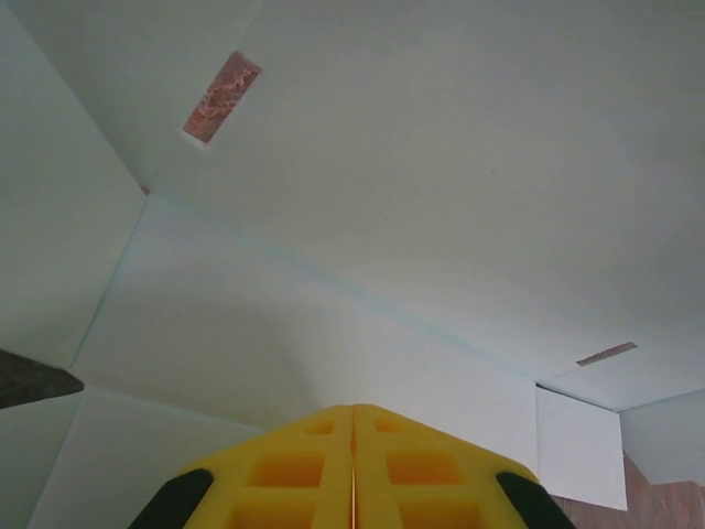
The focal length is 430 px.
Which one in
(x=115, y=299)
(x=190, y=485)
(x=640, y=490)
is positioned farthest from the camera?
(x=640, y=490)

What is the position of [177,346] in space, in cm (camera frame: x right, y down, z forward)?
(-3.4, 1.6, 8.7)

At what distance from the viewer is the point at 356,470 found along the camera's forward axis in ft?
0.214

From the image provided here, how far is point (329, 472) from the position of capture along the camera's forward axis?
6.4 cm

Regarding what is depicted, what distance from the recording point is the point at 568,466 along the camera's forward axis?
163 millimetres

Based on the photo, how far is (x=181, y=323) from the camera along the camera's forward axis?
0.088 m

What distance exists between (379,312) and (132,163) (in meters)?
0.072

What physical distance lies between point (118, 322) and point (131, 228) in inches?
0.75

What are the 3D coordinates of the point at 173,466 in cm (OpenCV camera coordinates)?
(-3.3, 3.8, 8.2)

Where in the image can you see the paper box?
(441, 165)

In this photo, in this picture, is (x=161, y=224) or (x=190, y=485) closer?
(x=190, y=485)

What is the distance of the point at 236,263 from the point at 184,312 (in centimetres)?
1.6

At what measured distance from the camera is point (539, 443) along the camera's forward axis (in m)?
0.156

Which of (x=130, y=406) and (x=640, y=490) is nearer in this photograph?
(x=130, y=406)

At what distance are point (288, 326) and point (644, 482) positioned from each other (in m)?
0.197

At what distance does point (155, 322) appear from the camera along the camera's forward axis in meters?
0.085

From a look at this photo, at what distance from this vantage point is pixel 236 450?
71mm

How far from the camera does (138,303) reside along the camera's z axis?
8.4 centimetres
